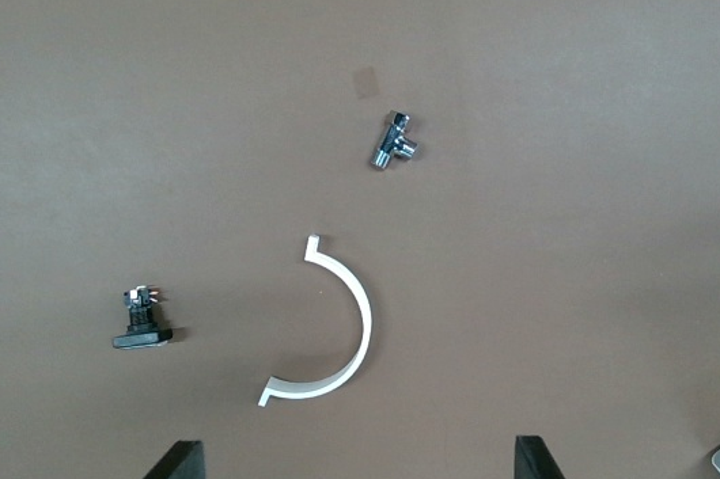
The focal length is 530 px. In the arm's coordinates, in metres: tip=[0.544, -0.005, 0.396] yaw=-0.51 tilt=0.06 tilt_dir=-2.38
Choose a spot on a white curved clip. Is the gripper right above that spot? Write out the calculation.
White curved clip: pixel (280, 388)
Where the gripper would land: (393, 254)
Gap right in the image ≈ -0.124 m
Gap up in the image ≈ -0.143 m
Image right, in the arm's axes = (cos(yaw), sin(yaw)) = (cos(-0.51), sin(-0.51)) = (0.873, -0.488)
Image up, in the arm's axes = (-sin(yaw), cos(yaw)) = (0.488, 0.873)
Move = gap right × image right + gap up × image up = -0.124 × (0.873, -0.488) + (-0.143) × (0.488, 0.873) = (-0.178, -0.064) m
Goal = tip + move = (0.544, -0.005) + (-0.178, -0.064) = (0.366, -0.069) m
Length of the move = √((-0.178)² + (-0.064)²) = 0.189 m
Lined up (within 0.02 m)? 0.189 ≥ 0.02, so no
